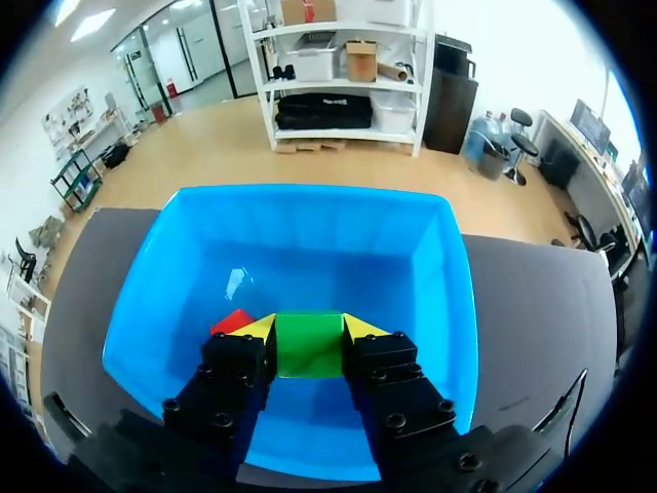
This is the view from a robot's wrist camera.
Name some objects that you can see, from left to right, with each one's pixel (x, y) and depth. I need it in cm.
red block: [238, 319]; 13.6 cm
black bag: [311, 110]; 137.2 cm
white metal shelf: [371, 134]; 139.6 cm
white metal shelf: [382, 83]; 103.1 cm
blue plastic bin: [392, 261]; 18.6 cm
white plastic storage box: [394, 112]; 121.6 cm
black cabinet: [452, 98]; 107.7 cm
blue water jug: [484, 127]; 116.9 cm
black trash can: [495, 158]; 114.7 cm

